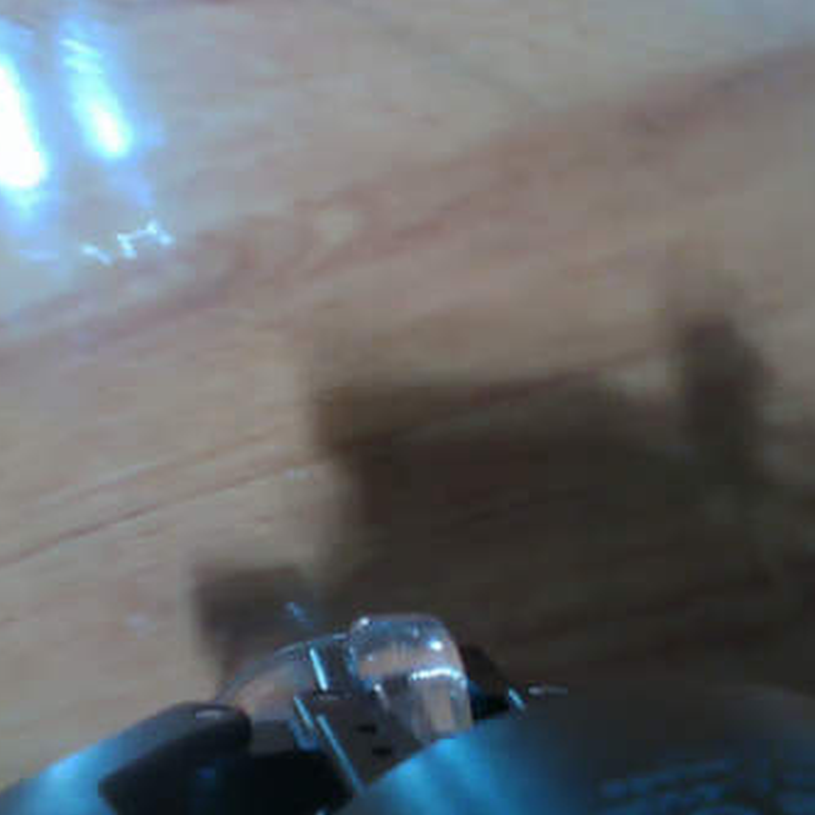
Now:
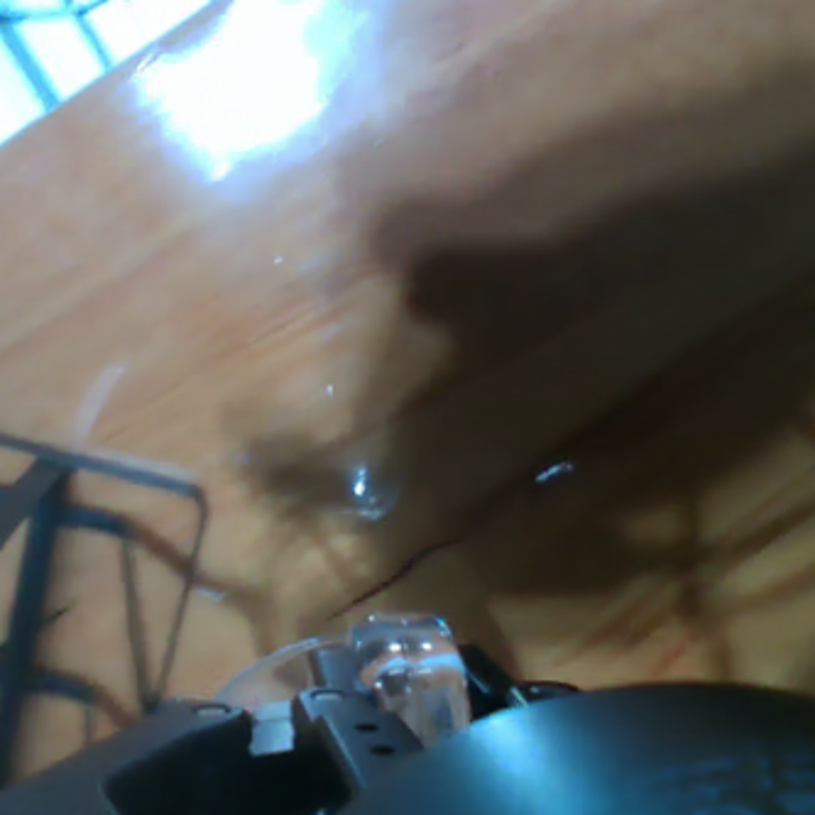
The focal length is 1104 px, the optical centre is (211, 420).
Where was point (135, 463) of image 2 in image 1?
out of view
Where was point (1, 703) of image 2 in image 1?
out of view
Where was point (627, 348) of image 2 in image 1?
out of view
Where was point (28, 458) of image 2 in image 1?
out of view
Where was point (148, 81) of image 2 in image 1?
out of view
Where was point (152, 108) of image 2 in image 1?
out of view
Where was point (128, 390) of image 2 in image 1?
out of view
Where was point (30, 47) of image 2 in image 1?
out of view
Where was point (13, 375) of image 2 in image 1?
out of view
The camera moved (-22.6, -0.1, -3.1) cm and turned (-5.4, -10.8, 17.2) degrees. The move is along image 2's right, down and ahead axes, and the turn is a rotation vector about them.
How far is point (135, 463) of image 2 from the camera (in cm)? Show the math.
Match in image 1: out of view, so can't triangulate
Depth by eye: about 43.5 cm
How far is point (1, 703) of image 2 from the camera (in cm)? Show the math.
Match in image 1: out of view, so can't triangulate
Depth by eye: about 46.6 cm
